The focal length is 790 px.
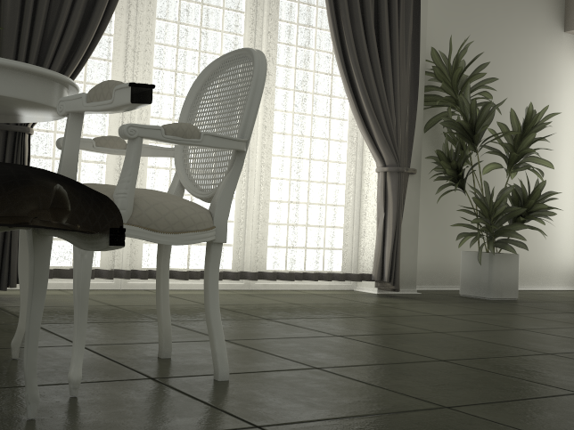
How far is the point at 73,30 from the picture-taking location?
172 inches

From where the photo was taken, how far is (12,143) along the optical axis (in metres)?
4.22

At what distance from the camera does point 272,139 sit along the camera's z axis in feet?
18.0

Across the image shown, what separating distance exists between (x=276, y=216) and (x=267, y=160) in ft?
1.31

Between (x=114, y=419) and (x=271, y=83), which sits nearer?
(x=114, y=419)

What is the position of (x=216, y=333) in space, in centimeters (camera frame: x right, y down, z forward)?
(-21, 36, 237)

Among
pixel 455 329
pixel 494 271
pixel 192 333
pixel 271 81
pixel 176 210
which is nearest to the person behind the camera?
pixel 176 210

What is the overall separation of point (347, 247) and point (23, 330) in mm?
3520

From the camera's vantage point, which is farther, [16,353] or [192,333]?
[192,333]

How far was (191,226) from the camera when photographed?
226cm

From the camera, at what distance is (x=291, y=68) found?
18.2ft

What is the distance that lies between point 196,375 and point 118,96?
1170 millimetres

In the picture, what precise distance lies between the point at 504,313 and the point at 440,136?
7.33 ft

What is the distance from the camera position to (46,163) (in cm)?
452

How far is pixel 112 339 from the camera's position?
119 inches

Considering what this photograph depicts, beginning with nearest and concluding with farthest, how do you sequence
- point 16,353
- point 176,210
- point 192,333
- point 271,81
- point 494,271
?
1. point 176,210
2. point 16,353
3. point 192,333
4. point 271,81
5. point 494,271

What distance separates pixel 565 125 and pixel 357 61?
10.3 ft

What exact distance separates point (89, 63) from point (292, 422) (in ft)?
10.8

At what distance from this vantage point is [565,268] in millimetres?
7834

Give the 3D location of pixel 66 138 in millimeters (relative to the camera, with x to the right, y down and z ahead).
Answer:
(-479, -166, 1678)

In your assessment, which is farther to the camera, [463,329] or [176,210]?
[463,329]

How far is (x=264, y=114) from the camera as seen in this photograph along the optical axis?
5352 mm

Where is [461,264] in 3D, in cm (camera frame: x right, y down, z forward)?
(137, 39, 633)
